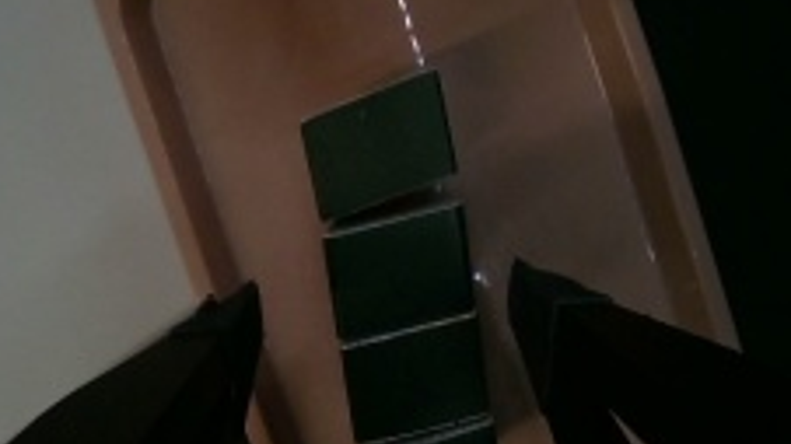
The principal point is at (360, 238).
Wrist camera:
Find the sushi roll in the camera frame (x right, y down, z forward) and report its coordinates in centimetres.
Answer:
(1.0, 1.6, 14.8)
